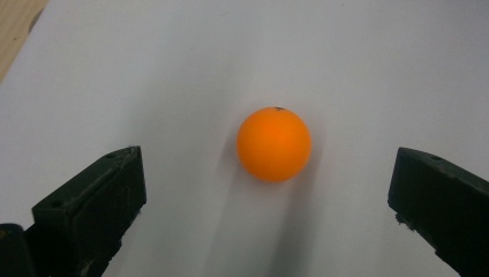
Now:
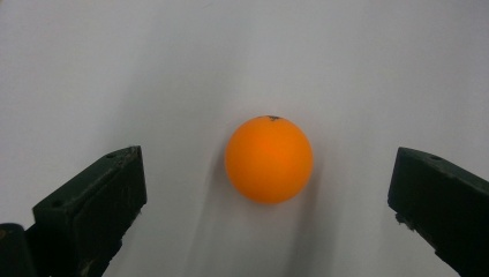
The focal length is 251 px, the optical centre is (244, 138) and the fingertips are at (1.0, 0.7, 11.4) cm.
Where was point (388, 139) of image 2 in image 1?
[386, 134]
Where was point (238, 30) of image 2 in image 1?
[249, 35]
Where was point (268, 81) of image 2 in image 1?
[275, 79]
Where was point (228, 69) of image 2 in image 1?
[240, 68]
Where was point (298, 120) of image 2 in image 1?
[300, 112]
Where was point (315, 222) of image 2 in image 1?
[312, 203]
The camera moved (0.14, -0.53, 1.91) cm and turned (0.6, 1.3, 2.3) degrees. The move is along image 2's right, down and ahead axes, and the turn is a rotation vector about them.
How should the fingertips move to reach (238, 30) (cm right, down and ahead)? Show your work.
In image 1: (249, 35)
Lens distortion: small
Corrected for the turn = (249, 35) rotated by (-0.6, -1.3, -2.3) degrees = (239, 38)
Parallax in y = 38 − 30 = 8 px, too small to triangulate
Estimated depth ≈ 16.7 cm
Right of the camera = (x − centre x) × depth ÷ focal length = (238 − 244) × 16.7 ÷ 251 = -0.4 cm
Down from the camera = (y − centre y) × depth ÷ focal length = (30 − 138) × 16.7 ÷ 251 = -7.2 cm
From the fingertips = (right, down, depth) − fingertips = (-0.4, -7.2, 16.7) − (1.0, 0.7, 11.4) = (-1.4, -7.9, 5.3) cm
Is that point where the fingertips would close? no
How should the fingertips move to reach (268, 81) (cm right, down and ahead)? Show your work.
In image 1: (275, 79)
Lens distortion: small
Corrected for the turn = (275, 79) rotated by (-0.6, -1.3, -2.3) degrees = (267, 81)
Parallax in x = 267 − 268 = -1 px, too small to triangulate
Estimated depth ≈ 15.5 cm
Right of the camera = (x − centre x) × depth ÷ focal length = (268 − 244) × 15.5 ÷ 251 = 1.5 cm
Down from the camera = (y − centre y) × depth ÷ focal length = (81 − 138) × 15.5 ÷ 251 = -3.5 cm
From the fingertips = (right, down, depth) − fingertips = (1.5, -3.5, 15.5) − (1.0, 0.7, 11.4) = (0.5, -4.2, 4.1) cm
Is that point where the fingertips would close? no
